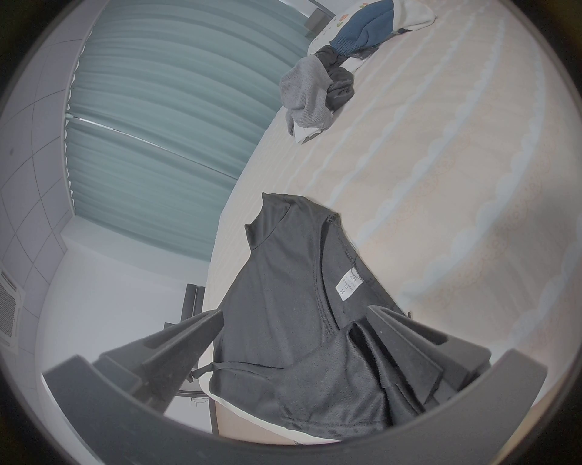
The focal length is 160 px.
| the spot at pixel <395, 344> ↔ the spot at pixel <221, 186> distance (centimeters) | 186 |
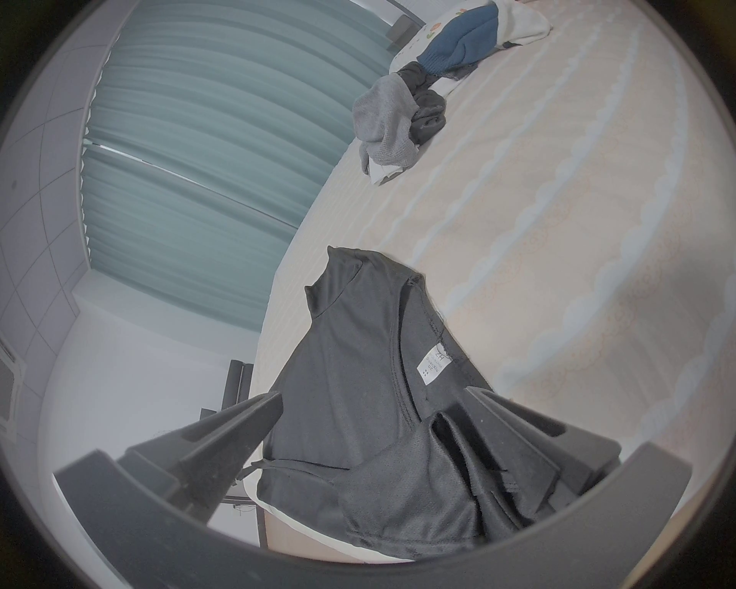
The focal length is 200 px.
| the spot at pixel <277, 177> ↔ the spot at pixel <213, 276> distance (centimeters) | 125 |
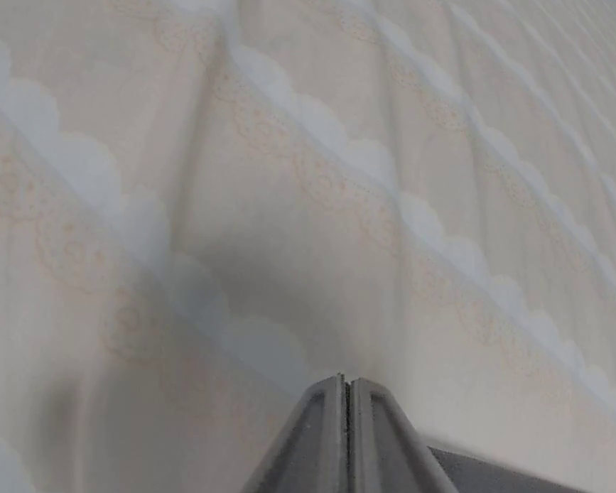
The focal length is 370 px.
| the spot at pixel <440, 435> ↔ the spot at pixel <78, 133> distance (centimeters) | 16 |
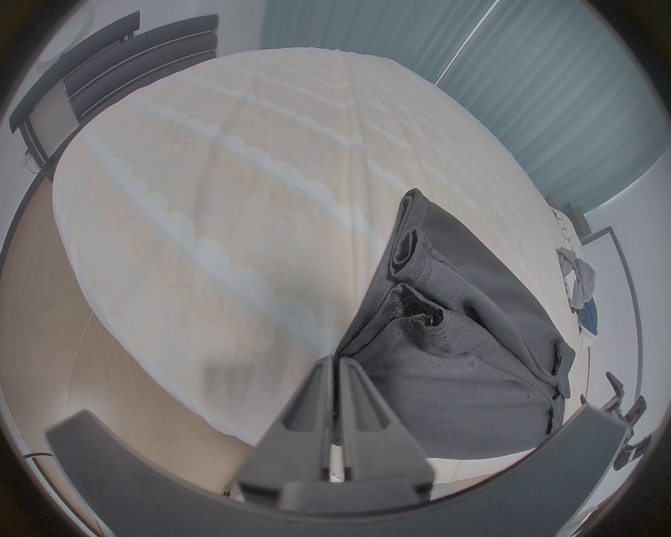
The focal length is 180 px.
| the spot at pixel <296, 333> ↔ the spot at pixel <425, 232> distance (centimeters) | 12 |
